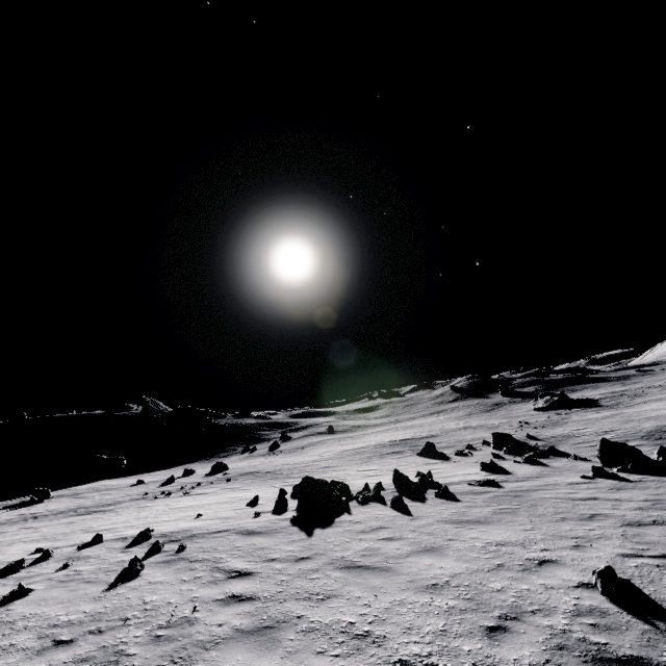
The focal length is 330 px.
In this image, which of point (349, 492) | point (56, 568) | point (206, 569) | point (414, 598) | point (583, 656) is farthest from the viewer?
point (349, 492)

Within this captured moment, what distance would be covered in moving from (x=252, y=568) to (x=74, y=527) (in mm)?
13257

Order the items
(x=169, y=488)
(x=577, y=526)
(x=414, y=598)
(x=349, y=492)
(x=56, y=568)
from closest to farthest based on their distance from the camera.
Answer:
(x=414, y=598) < (x=56, y=568) < (x=577, y=526) < (x=349, y=492) < (x=169, y=488)

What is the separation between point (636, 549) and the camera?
6.77 metres

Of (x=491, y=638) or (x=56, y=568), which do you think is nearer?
(x=491, y=638)

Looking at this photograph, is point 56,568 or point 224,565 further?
point 56,568

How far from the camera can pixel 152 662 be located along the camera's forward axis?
406 cm

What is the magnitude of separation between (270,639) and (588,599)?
15.4ft

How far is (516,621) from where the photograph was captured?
178 inches

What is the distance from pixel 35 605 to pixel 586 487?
16.2 m

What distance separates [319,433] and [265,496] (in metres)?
57.1

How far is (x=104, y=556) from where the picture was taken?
8469 millimetres

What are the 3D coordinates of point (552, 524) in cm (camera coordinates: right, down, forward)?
(564, 495, 858)

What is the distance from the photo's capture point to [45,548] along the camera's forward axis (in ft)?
32.3

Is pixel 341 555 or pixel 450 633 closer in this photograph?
pixel 450 633

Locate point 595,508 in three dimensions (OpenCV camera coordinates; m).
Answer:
(7.70, 5.14, 9.76)

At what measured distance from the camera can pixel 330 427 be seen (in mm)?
75250

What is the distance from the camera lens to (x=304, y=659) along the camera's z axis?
3.98 meters

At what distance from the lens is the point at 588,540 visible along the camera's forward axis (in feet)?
24.2

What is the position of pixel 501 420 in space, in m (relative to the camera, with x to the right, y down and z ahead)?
(23.20, 12.14, 45.97)

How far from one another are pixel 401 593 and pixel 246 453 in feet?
204

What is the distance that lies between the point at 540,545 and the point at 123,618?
8.01 metres

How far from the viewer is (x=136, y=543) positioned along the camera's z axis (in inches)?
373
